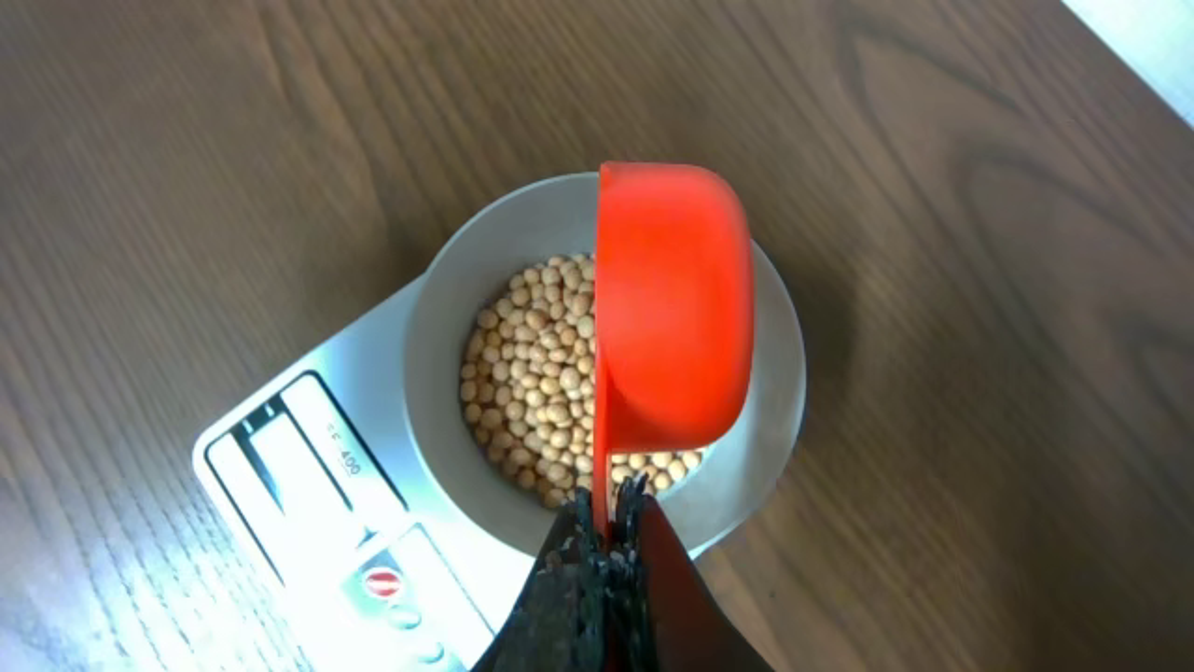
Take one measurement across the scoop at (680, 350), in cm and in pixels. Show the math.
True span ≈ 2.5 cm
Endpoints: (598, 349), (751, 351)
Apparent span = √((751 − 598)² + (351 − 349)²) = 153 px
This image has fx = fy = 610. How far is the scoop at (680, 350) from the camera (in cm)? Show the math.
Depth = focal length × true span ÷ apparent span = 610 × 2.5 ÷ 153 = 10.0 cm
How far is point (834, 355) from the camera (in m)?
0.268
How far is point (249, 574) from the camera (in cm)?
23.9
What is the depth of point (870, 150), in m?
0.289
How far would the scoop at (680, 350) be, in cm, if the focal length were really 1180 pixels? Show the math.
Depth = focal length × true span ÷ apparent span = 1180 × 2.5 ÷ 153 = 19.3 cm
